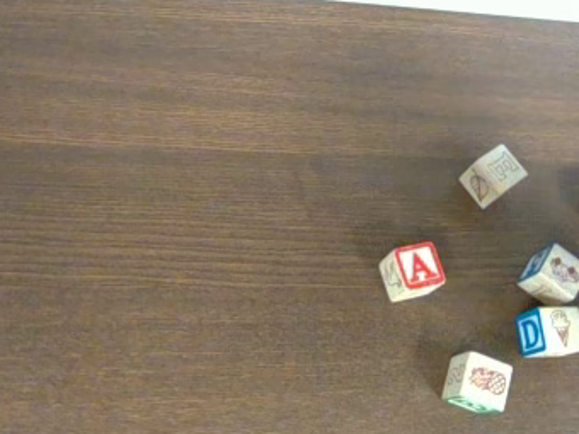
How far is the pale block @ (479, 375) from where the picture was taken? Tell me briefly.
Answer:
Approximately 13.9 in.
narrower than 0.9 in, the pale block @ (479, 375)?
Answer:
no
